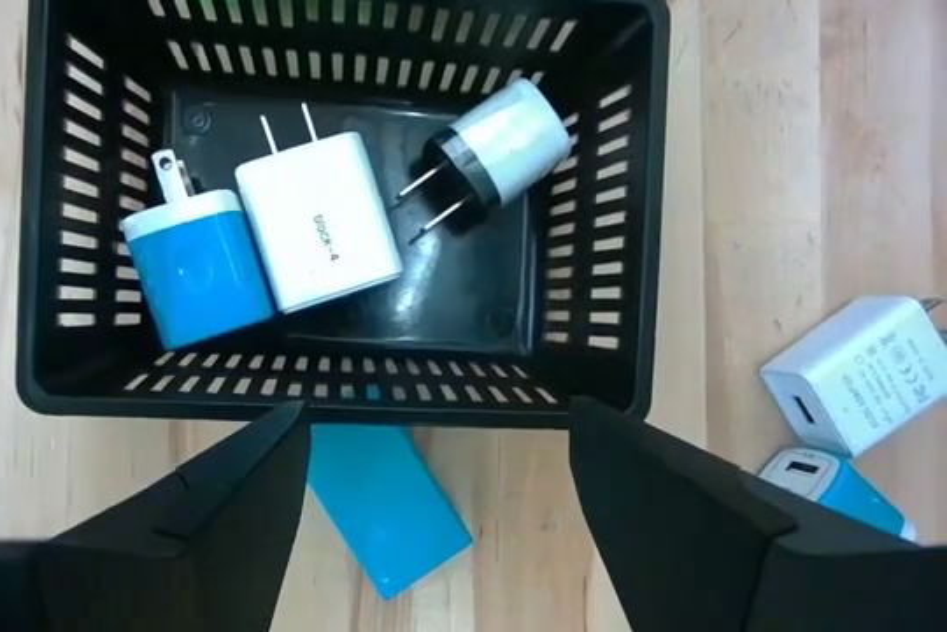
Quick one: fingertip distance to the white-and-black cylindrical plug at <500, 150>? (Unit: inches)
Around 3.5 in, I'd say.
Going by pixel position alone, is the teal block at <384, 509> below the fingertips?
Yes.
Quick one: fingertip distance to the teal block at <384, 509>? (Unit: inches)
Around 3.2 in, I'd say.
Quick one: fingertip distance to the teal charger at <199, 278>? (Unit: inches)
Around 3.1 in, I'd say.
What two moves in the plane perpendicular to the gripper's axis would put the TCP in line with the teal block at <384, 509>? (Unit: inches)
You'd move 0.5 in left and 2.4 in down.
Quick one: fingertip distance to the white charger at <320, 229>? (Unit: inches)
Around 2.9 in, I'd say.
